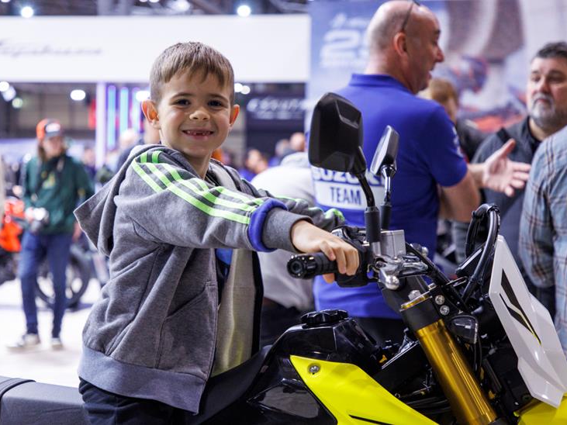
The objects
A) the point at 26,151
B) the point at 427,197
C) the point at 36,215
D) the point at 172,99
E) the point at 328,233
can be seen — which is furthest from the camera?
the point at 26,151

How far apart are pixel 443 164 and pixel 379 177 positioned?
20cm

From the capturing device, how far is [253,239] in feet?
4.26

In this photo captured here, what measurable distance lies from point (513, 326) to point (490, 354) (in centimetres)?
10

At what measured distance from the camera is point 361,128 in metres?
1.30

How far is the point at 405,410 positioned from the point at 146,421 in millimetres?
531

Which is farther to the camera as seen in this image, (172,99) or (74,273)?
(74,273)

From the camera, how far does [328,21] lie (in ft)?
23.9

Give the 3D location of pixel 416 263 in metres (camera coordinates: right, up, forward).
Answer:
(0.25, -0.09, 1.39)

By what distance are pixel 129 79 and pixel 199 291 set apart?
6.69 m

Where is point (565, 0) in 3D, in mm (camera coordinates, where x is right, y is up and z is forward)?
(2606, 1963, 6960)

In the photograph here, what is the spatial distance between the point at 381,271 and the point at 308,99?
6.12 metres

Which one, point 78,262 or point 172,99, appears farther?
point 78,262

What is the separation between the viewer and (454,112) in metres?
4.72

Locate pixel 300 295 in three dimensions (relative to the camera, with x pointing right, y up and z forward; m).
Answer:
(0.07, -0.33, 3.04)

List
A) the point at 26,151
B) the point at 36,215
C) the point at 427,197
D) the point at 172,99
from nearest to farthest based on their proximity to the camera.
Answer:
the point at 172,99
the point at 427,197
the point at 36,215
the point at 26,151

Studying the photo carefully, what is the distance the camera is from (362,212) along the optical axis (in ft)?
8.14

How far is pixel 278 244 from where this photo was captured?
128 cm

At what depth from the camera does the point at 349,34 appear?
23.8 ft

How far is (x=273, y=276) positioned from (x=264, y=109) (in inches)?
677

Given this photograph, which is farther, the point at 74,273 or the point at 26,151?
the point at 26,151

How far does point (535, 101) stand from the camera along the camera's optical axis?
3522 mm

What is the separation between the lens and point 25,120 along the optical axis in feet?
86.7
